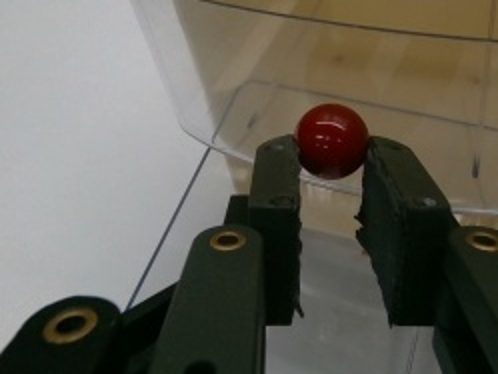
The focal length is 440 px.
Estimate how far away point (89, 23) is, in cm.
40.2
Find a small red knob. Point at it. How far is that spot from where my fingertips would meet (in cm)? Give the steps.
Where the fingertips would meet: pixel (329, 171), depth ≈ 11.2 cm
Small red knob: pixel (333, 141), depth ≈ 10.3 cm
Forward = object depth - fingertip depth = 10.3 - 11.2 = -0.9 cm
Right of the fingertips ≈ 0.0 cm
Down from the fingertips ≈ -0.8 cm
Total distance = √(forward² + right² + down²) = √((-0.9)² + 0.0² + (-0.8)²) = 1.2 cm
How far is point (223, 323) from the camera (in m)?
0.053
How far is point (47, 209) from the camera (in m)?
0.268
